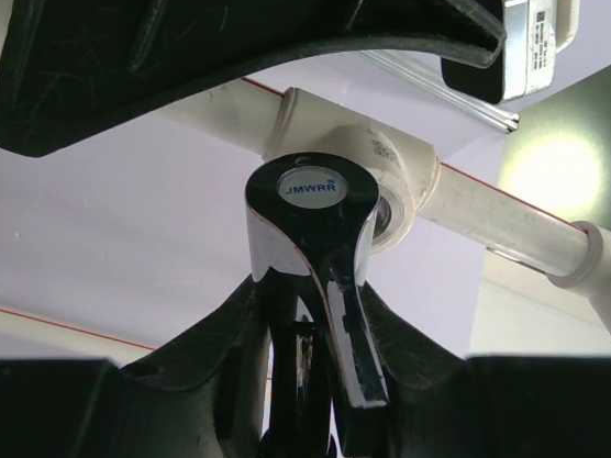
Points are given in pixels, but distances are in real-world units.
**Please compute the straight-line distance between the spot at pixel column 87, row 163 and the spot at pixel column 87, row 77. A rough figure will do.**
60 centimeters

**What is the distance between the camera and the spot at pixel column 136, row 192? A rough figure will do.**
66 centimeters

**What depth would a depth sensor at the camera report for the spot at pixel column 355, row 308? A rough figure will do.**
8 centimeters

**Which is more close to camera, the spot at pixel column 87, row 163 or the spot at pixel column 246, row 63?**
the spot at pixel column 246, row 63

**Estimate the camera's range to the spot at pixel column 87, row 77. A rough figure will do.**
10 centimeters

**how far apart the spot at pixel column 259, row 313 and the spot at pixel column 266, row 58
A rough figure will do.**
6 centimeters

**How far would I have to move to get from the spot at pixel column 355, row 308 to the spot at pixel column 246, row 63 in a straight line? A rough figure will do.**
6 centimeters

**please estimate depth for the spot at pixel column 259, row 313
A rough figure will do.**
11 centimeters

